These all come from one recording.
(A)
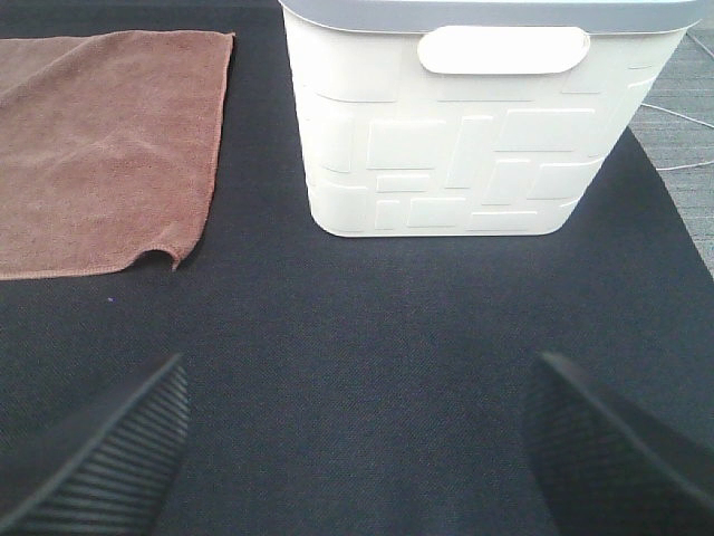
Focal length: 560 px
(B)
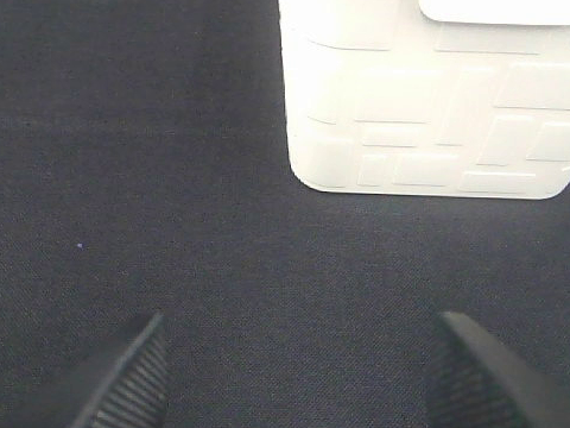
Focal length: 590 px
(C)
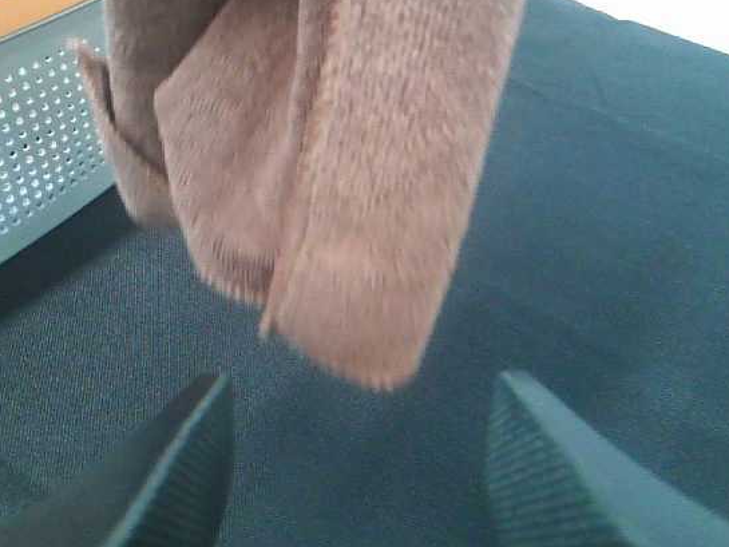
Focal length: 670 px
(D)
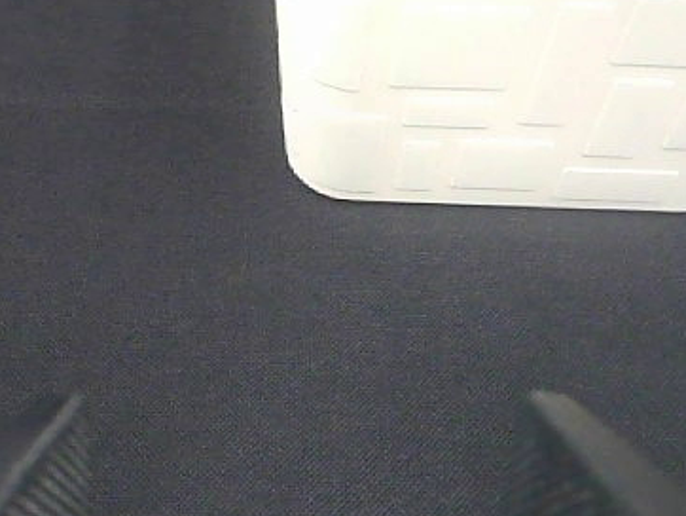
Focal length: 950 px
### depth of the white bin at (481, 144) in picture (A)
365 millimetres

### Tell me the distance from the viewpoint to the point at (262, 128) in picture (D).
472 millimetres

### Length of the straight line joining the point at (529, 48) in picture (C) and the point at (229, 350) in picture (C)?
609 millimetres

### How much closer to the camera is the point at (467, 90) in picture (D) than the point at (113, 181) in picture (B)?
73 millimetres

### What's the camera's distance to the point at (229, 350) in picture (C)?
461 millimetres

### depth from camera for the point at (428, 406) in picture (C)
449 millimetres

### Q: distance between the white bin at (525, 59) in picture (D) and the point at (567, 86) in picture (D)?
23 millimetres

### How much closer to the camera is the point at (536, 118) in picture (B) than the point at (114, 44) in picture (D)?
136 millimetres

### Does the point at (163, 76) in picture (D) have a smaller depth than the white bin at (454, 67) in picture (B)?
no

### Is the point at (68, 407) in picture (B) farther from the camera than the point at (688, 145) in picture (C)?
no

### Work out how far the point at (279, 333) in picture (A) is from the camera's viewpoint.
392 millimetres

